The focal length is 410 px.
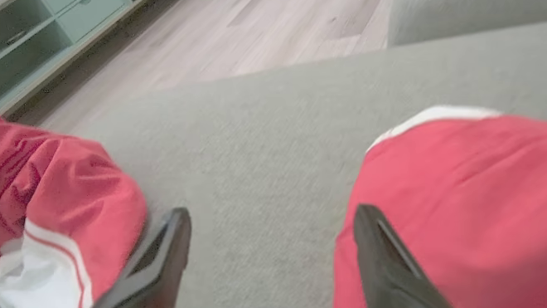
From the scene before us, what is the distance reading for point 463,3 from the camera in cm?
48.4

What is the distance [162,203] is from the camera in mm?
297

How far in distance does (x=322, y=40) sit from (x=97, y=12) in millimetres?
1391

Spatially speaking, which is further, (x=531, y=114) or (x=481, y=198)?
(x=531, y=114)

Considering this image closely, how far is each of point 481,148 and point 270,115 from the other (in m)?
0.210

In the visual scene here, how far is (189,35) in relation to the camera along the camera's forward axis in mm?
1982

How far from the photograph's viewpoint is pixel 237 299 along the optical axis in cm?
20.3

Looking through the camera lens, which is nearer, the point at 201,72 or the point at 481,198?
the point at 481,198

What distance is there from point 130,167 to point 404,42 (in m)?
0.382

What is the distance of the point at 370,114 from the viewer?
0.279m

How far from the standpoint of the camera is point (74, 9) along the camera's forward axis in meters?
2.046

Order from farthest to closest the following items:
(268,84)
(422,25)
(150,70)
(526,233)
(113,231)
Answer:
(150,70) → (422,25) → (268,84) → (113,231) → (526,233)

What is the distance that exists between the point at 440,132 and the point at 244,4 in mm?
1979

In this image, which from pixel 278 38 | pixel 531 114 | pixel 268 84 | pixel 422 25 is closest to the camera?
pixel 531 114

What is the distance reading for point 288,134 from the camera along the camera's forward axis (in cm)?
29.9

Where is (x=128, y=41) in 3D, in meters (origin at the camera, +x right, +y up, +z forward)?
(-0.850, 0.656, 2.429)

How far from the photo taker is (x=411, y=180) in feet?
0.482

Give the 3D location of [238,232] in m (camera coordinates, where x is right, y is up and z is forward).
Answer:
(-0.021, -0.047, 0.240)

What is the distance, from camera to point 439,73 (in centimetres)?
29.2

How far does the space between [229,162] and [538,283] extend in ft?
0.742

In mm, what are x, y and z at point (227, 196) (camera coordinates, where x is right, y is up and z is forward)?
(-31, -28, 271)

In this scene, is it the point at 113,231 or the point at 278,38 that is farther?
the point at 278,38

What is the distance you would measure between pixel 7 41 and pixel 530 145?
2272 mm
